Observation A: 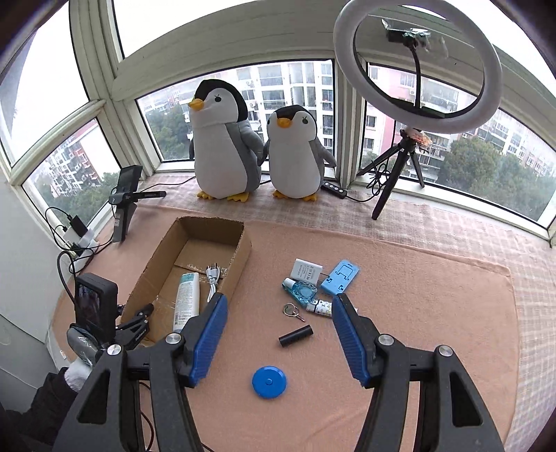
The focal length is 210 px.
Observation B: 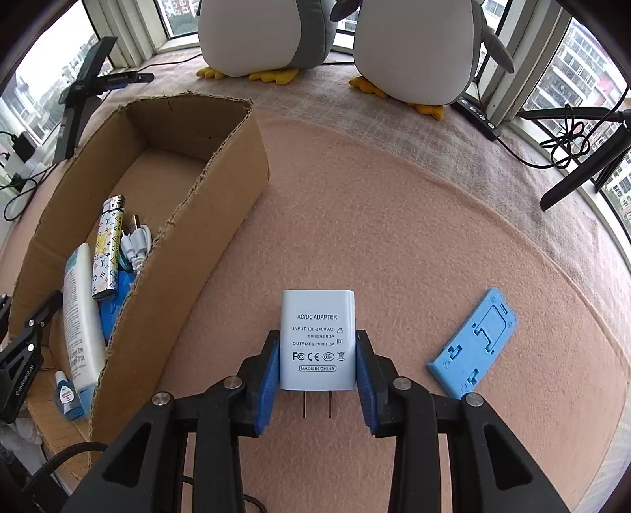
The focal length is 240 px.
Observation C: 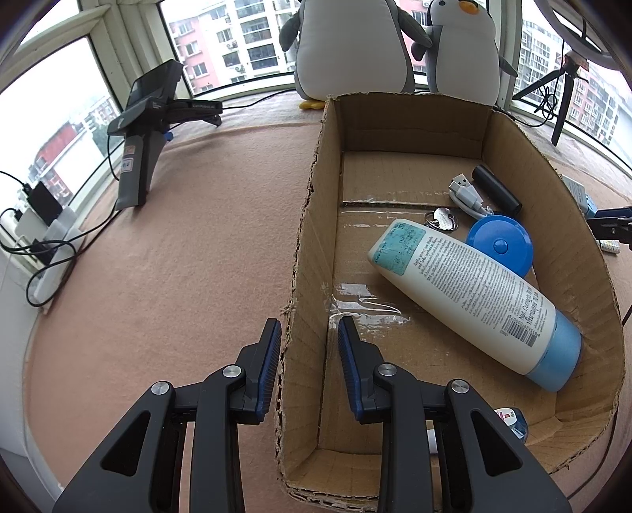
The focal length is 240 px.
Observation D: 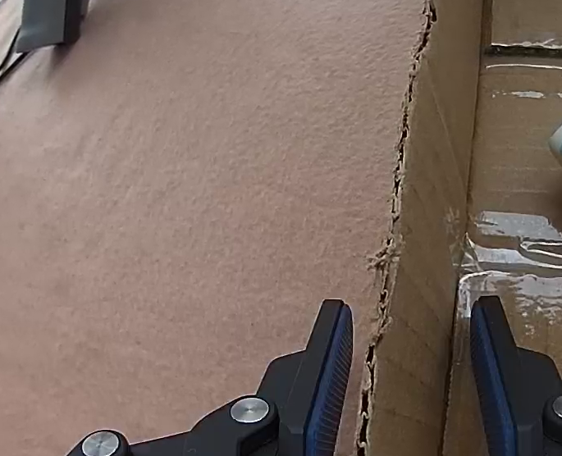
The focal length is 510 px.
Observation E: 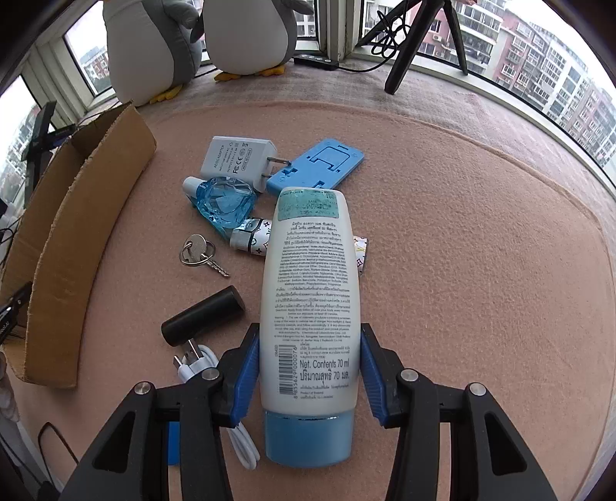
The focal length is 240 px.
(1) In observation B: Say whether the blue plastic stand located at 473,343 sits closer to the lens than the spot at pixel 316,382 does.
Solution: No.
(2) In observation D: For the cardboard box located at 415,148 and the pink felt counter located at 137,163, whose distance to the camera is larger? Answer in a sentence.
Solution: From the camera's viewpoint, the farther of the cardboard box located at 415,148 and the pink felt counter located at 137,163 is the pink felt counter.
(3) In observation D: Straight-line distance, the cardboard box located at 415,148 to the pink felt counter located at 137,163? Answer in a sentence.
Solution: As the crow flies, the cardboard box located at 415,148 to the pink felt counter located at 137,163 is 13.9 cm.
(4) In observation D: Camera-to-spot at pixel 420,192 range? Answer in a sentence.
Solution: From the lens, the spot at pixel 420,192 is about 9.3 cm away.
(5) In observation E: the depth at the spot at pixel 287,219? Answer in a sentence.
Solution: The spot at pixel 287,219 lies at roughly 11.7 cm from the camera.
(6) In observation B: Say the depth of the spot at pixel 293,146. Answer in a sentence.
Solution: The estimated depth of the spot at pixel 293,146 from the camera is 18.1 cm.
